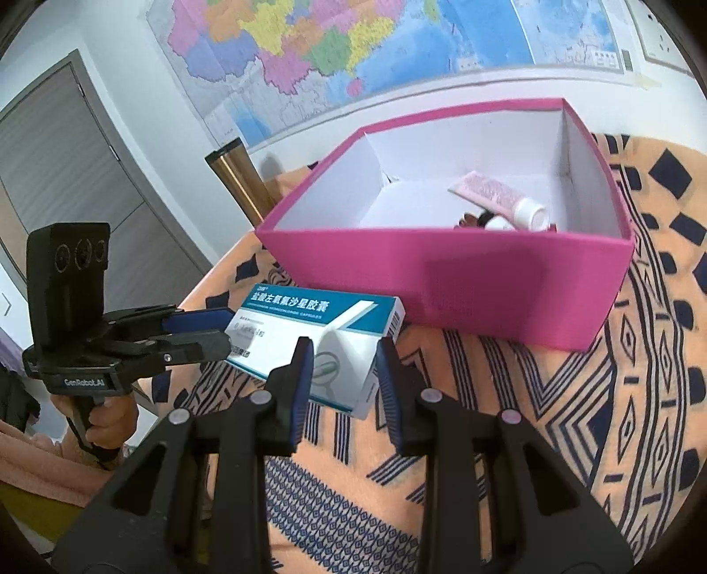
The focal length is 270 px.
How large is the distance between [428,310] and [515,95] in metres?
0.306

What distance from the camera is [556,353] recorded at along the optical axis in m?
0.143

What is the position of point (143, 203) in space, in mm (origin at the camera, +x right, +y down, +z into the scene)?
(-1011, -383, 1068)

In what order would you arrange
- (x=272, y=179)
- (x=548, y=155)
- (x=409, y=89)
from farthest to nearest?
(x=272, y=179), (x=409, y=89), (x=548, y=155)

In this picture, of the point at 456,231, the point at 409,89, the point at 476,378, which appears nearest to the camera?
the point at 456,231

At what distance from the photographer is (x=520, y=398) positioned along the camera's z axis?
0.138 m

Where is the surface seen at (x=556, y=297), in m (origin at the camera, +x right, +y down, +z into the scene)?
(0.114, 0.010, 0.113)

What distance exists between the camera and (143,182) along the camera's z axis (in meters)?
1.045

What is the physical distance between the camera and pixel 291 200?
0.282 metres

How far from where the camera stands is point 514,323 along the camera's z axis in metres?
0.150

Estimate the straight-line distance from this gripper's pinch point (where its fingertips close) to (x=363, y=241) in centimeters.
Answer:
6.9

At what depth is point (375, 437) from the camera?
164mm

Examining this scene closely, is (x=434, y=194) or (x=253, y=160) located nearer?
(x=434, y=194)

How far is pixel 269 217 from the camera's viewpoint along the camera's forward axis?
26.0 cm

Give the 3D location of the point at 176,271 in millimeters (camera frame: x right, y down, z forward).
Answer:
(-888, -41, 1260)

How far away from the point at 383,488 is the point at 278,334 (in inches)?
4.73

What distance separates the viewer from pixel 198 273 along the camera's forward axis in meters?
1.365

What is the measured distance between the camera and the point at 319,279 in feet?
0.781

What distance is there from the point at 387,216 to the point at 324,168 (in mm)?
103

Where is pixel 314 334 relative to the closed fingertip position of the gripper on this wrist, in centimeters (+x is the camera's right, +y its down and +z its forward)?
(-1.6, -0.9, 0.4)

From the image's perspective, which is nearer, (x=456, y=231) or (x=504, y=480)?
(x=504, y=480)

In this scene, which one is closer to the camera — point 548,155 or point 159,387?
point 548,155

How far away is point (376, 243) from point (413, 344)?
0.307 feet

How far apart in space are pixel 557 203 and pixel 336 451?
32.6 cm

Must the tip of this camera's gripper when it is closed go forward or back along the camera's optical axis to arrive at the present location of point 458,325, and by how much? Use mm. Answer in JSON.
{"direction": "forward", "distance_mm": 58}

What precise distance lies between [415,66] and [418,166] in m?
0.153

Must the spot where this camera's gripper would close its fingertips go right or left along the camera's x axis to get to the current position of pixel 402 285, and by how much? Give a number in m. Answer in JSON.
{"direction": "right", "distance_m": 0.038}
